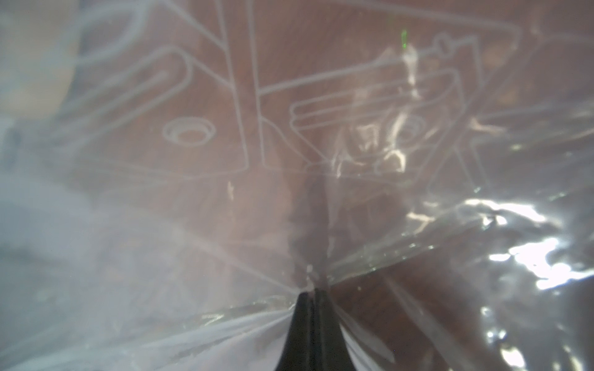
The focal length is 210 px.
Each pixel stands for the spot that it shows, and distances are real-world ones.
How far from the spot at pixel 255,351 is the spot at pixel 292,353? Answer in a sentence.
The estimated distance from the spot at pixel 255,351 to the spot at pixel 292,353 is 8.1 centimeters.

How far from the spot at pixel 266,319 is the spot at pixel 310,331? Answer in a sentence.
The estimated distance from the spot at pixel 266,319 to the spot at pixel 310,331 is 6.3 centimeters.

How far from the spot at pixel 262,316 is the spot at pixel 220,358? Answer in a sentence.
The estimated distance from the spot at pixel 262,316 to the spot at pixel 220,358 is 4.3 centimeters.

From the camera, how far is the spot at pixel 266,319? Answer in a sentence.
In camera coordinates, the spot at pixel 266,319 has a depth of 12.2 centimeters.

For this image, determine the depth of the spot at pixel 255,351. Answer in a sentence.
Looking through the camera, the spot at pixel 255,351 is about 12.4 centimeters away.

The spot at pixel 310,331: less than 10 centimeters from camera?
yes

